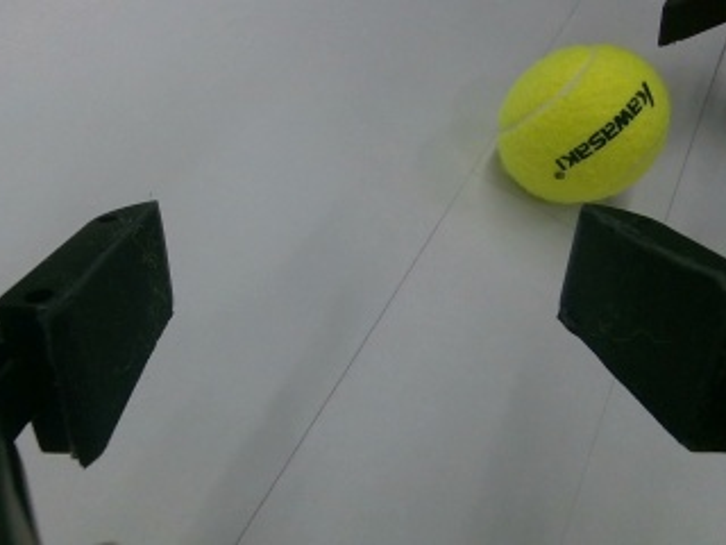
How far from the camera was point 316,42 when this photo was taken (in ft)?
0.88

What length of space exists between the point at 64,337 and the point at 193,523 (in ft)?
0.36

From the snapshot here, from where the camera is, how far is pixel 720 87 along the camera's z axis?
31.0 centimetres

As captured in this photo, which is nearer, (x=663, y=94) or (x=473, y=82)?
(x=663, y=94)

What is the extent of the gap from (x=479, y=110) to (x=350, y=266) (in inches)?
4.86

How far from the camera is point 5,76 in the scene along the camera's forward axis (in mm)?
224

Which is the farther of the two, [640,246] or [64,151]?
[64,151]

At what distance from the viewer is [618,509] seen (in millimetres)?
176

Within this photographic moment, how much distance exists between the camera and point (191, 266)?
0.628 ft

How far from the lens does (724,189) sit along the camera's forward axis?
26.6 centimetres

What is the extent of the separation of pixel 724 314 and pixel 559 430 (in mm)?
131

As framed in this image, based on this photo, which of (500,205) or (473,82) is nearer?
(500,205)

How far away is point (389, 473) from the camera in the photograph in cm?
16.8

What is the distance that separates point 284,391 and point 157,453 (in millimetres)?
46

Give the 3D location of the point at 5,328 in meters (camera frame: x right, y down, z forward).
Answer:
(-0.048, 0.007, 0.063)

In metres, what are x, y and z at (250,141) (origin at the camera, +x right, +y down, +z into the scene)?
(-0.053, -0.061, 0.227)

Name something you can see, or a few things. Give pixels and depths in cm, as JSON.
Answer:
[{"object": "ball", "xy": [584, 123], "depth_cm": 19.1}]

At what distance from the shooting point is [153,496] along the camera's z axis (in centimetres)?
15.1
